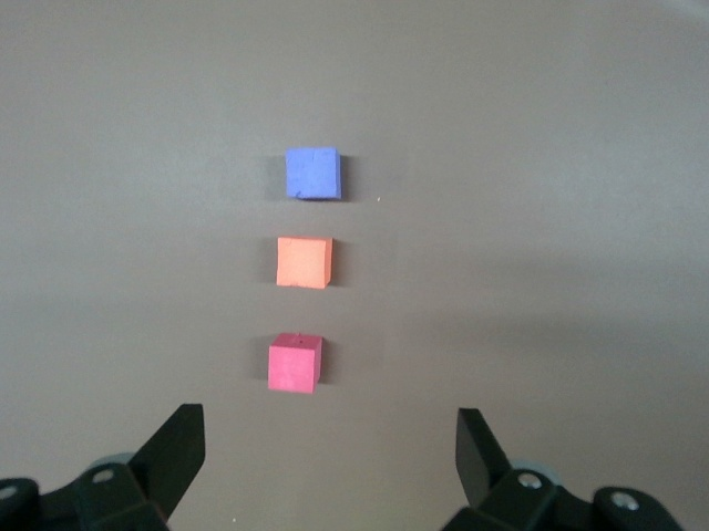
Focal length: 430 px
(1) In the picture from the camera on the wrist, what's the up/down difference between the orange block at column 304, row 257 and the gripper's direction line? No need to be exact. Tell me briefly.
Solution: Approximately 2in up.
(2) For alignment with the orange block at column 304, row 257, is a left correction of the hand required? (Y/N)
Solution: Y
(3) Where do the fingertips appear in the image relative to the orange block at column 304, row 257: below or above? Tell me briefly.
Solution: In the image, the fingertips are below the orange block at column 304, row 257.
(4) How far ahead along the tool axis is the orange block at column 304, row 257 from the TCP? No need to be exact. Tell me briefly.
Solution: 15in ahead.
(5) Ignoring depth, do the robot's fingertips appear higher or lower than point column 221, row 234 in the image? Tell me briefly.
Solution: The robot's fingertips are lower in the image.
